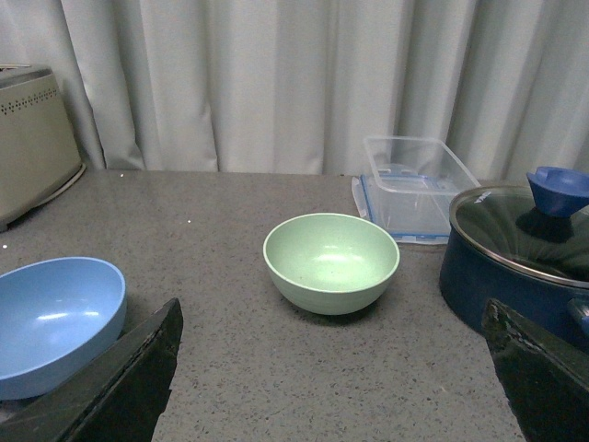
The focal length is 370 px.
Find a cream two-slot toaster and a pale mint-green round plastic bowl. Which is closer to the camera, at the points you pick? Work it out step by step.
Cream two-slot toaster: pixel (40, 157), depth ~ 57.5 cm
Pale mint-green round plastic bowl: pixel (332, 262), depth ~ 43.4 cm
Comparison: 43.4 < 57.5
Answer: pale mint-green round plastic bowl
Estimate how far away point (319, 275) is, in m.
0.425
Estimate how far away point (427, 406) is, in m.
0.290
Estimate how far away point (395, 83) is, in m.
0.615
